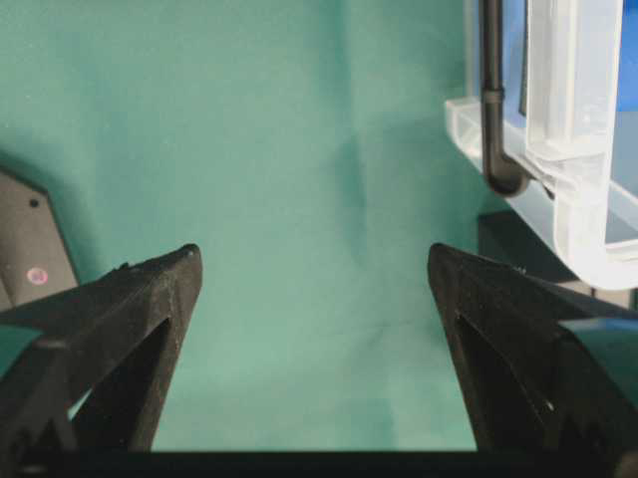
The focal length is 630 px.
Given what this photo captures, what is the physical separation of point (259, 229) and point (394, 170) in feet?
0.30

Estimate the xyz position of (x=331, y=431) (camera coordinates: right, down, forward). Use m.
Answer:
(0.018, 0.151, 0.483)

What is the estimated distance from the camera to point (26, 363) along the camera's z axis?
9.3cm

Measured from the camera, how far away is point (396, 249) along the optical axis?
1.377 feet

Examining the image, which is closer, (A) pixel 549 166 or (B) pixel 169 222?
(A) pixel 549 166

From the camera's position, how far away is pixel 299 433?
1.574 ft

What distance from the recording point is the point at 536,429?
0.402 feet

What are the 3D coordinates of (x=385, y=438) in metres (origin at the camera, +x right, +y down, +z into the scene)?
(0.060, 0.159, 0.492)

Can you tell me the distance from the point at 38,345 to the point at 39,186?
0.29 meters

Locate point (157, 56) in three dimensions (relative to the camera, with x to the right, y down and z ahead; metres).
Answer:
(-0.083, -0.097, 0.347)

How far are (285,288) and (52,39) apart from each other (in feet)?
0.67

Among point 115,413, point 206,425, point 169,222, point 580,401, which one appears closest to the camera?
point 580,401

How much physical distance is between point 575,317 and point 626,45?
1.033 ft

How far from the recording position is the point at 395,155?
15.37 inches

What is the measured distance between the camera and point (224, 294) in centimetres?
41.8

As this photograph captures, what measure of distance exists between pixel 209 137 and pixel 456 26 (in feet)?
0.51

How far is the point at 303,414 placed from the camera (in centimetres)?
47.2

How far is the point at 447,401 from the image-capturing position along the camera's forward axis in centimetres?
48.3

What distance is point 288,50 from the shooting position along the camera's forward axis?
35.4cm

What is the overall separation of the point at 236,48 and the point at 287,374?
23.0 cm

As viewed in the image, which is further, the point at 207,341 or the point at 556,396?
the point at 207,341

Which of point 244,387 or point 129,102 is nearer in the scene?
point 129,102

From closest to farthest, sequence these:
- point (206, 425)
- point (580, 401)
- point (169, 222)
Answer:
point (580, 401) < point (169, 222) < point (206, 425)
